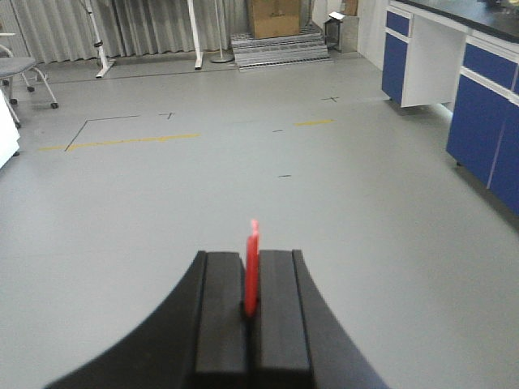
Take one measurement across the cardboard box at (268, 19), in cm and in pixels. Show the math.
True size ≈ 51.6 cm
Endpoints: (249, 19), (299, 19)
Apparent size = 299 − 249 = 50 px
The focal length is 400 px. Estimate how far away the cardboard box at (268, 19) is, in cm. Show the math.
Depth = focal length × true size ÷ apparent size = 400 × 51.6 ÷ 50 = 412.8 cm
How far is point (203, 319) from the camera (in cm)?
8.7
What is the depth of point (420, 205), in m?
1.84
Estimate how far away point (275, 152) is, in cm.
238.3
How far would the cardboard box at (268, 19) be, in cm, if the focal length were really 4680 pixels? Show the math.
Depth = focal length × true size ÷ apparent size = 4680 × 51.6 ÷ 50 = 4829.8 cm
